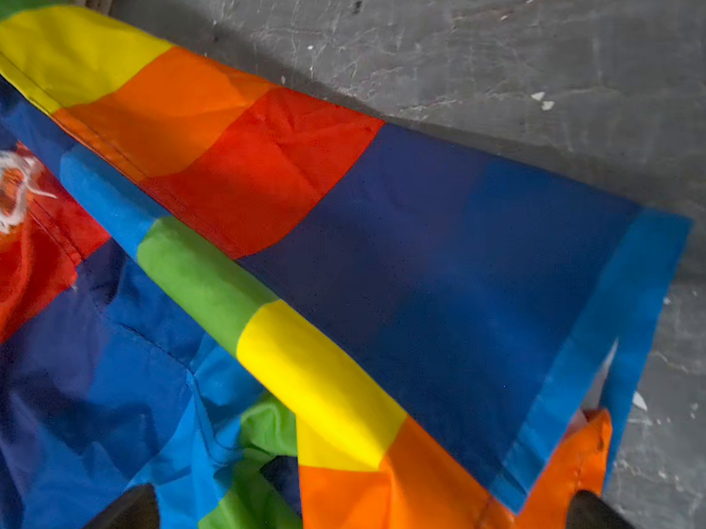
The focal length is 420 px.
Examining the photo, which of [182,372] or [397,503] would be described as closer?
[397,503]

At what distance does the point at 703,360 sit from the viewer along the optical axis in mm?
186

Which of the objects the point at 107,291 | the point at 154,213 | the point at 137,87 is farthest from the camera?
the point at 107,291

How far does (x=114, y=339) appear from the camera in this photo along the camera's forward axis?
0.913 ft

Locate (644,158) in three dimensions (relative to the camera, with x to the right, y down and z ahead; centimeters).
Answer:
(14.4, -4.9, 20.3)

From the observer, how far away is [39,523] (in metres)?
0.27

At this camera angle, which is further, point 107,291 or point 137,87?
point 107,291

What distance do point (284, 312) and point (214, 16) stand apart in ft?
0.84

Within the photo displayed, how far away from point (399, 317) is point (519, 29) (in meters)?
0.17

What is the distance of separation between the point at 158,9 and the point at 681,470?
43.6 cm

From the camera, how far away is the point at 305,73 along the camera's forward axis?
28.1 cm

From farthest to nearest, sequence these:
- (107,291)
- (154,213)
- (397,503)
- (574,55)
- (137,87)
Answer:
(107,291) > (137,87) > (574,55) > (154,213) > (397,503)

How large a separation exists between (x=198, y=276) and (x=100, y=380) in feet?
0.55

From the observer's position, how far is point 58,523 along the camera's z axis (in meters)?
0.27

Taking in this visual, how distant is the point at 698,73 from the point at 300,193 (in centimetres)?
20.6

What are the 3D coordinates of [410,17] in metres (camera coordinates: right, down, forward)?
(0.035, -0.142, 0.258)

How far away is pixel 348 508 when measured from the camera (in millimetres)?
153

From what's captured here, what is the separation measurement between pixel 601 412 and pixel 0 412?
1.166 ft

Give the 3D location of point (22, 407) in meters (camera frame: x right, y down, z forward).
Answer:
(-0.216, 0.088, 0.281)

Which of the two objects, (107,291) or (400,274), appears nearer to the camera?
(400,274)

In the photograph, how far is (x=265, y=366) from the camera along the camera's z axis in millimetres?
152

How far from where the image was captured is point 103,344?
0.28 m

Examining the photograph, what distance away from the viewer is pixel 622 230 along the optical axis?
7.07 inches
